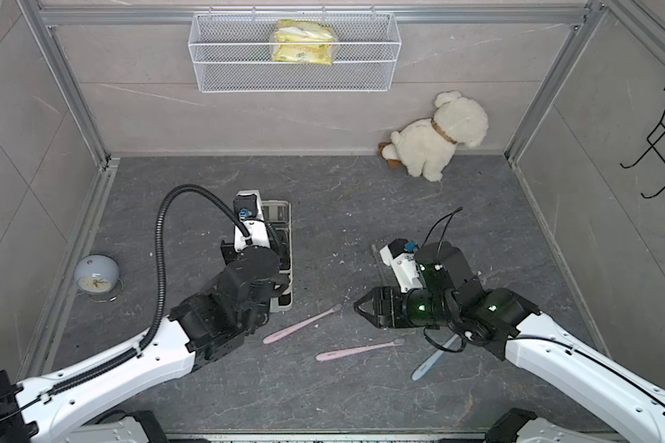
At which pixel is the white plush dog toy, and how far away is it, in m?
(421, 146), 1.119 m
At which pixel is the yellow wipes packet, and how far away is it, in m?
(296, 41), 0.890 m
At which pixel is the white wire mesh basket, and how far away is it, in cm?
(270, 53), 89.6 cm
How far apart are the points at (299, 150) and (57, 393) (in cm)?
93.4
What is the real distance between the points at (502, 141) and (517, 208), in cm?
23.1
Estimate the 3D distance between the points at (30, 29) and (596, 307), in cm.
139.9
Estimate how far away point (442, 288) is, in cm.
62.5
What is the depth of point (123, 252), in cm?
103.7
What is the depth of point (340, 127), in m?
1.204
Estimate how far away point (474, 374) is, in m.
0.857
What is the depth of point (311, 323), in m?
0.915
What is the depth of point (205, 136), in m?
1.218
